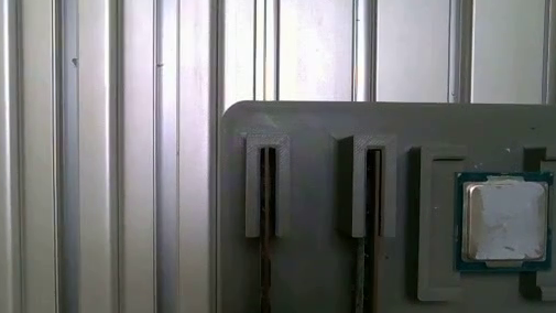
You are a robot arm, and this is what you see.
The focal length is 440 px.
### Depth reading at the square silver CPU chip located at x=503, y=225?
The square silver CPU chip located at x=503, y=225 sits about 15.7 centimeters away.

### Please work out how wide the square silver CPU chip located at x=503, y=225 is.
3.2 centimeters

